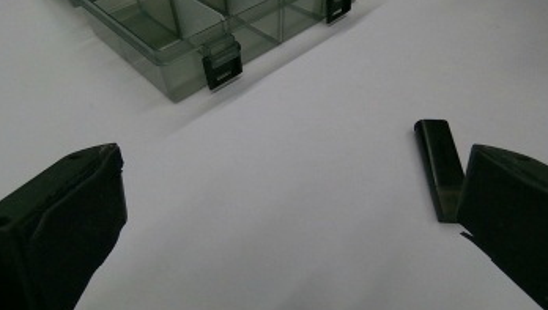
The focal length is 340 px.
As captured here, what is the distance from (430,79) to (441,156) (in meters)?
0.08

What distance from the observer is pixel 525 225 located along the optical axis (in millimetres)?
73

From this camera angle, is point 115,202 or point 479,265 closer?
point 115,202

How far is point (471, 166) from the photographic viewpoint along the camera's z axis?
86 millimetres

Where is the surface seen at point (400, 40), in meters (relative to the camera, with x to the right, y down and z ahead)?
(0.097, -0.088, 0.263)

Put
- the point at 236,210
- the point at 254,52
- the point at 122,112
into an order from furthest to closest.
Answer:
the point at 254,52 → the point at 122,112 → the point at 236,210

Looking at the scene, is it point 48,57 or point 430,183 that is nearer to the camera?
point 430,183

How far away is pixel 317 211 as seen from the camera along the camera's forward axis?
169 mm

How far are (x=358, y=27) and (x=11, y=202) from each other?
0.27 meters

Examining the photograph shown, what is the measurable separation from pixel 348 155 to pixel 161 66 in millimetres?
119

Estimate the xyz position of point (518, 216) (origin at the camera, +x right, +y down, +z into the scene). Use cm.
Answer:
(5.3, 1.3, 7.4)

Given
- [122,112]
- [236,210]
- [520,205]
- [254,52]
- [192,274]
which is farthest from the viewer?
[254,52]

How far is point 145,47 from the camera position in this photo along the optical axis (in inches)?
7.76

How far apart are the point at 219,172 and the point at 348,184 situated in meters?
0.07

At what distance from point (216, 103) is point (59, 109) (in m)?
0.10

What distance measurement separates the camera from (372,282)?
0.15m

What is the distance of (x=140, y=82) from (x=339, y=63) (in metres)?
0.14

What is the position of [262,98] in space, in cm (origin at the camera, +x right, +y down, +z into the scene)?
(-0.8, -3.7, 22.3)

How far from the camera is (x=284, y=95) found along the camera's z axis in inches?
8.87

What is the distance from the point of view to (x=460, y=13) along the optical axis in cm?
28.7

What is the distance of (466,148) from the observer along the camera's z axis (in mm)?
193

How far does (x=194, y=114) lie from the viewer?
0.21 meters

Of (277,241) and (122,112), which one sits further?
(122,112)
